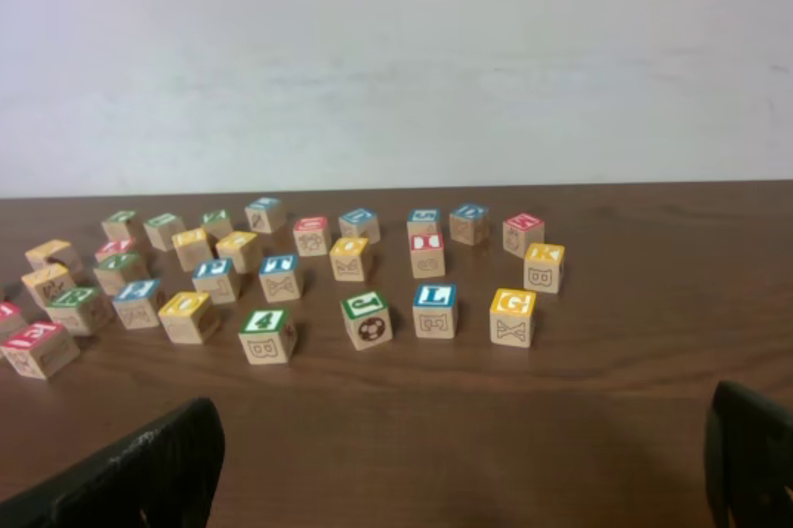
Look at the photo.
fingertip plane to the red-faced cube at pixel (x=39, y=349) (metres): 0.218
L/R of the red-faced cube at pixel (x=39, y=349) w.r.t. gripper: left
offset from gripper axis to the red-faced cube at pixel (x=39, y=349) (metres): left: 0.308 and down: 0.136
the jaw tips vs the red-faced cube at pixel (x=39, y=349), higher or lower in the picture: lower
